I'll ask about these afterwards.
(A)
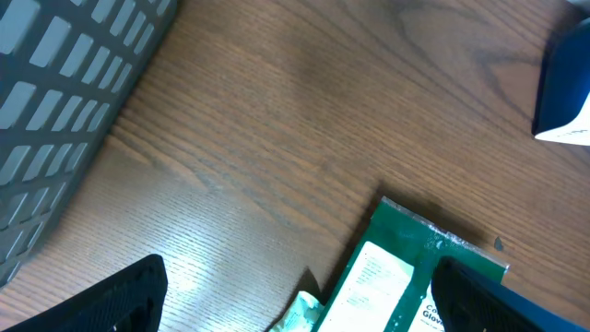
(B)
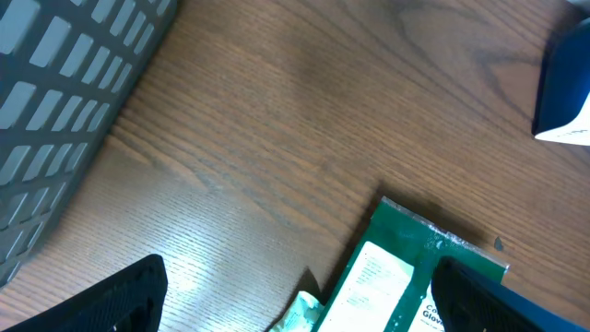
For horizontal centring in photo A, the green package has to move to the left.
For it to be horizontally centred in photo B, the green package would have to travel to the left.
